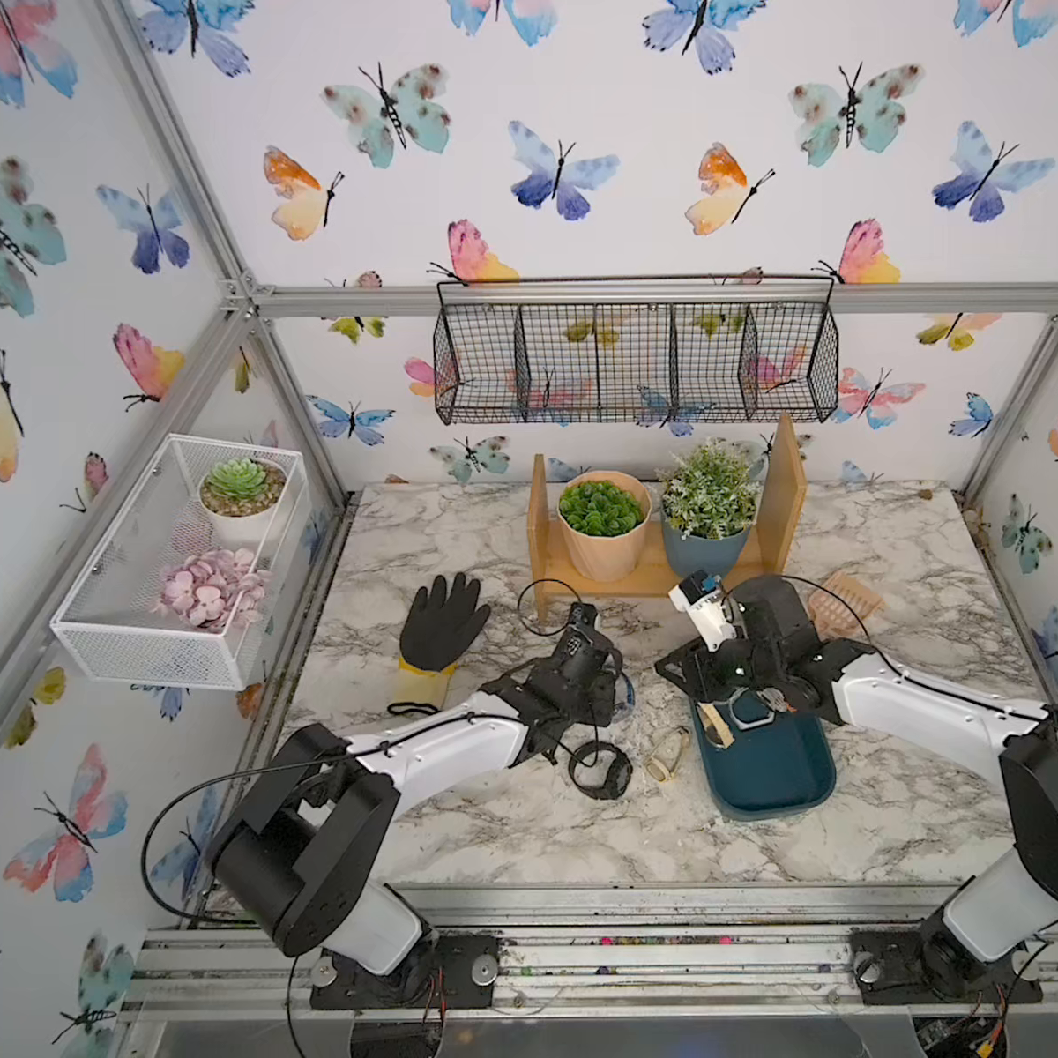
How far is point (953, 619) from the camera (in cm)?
105.6
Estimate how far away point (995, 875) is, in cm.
56.7
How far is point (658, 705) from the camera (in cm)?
96.9
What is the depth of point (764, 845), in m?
0.847
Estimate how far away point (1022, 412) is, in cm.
108.9
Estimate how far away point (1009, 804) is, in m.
0.477
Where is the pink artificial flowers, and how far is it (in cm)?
(218, 587), 63.9 cm
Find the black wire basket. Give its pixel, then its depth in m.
(771, 350), 0.996 m
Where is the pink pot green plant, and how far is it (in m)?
(604, 517), 0.930 m
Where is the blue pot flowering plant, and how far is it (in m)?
(709, 496), 0.902 m
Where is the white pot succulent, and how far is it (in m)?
(239, 499), 0.728 m
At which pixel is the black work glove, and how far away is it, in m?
(440, 617), 1.036 m
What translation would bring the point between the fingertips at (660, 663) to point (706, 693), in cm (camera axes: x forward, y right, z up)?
-9.9, 4.7, -1.9
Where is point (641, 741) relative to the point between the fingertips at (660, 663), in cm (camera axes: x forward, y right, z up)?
6.2, -2.4, -11.8
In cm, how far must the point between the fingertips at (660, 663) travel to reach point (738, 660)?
13.9
